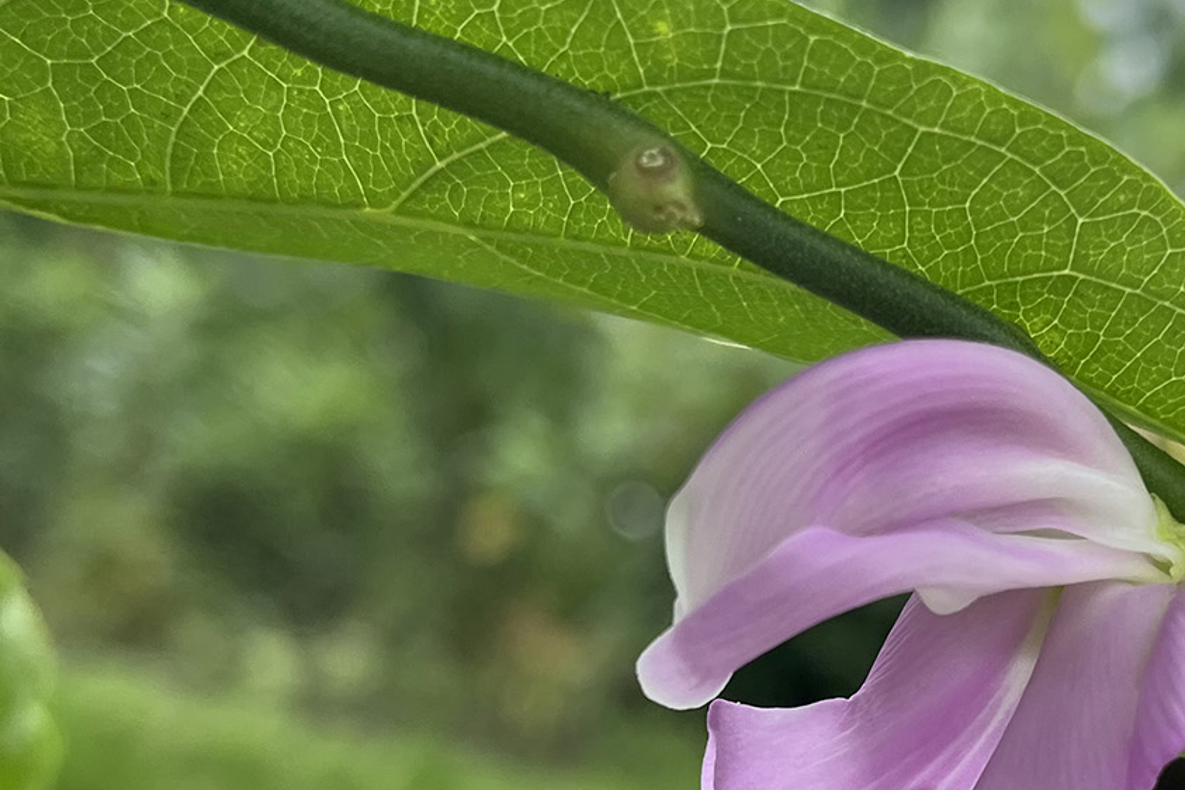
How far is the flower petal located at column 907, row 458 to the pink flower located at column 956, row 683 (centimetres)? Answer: roughly 1.2 centimetres
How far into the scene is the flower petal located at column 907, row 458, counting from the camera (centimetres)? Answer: roughly 10.0 centimetres
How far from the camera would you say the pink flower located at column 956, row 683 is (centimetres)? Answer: roughly 10.7 centimetres
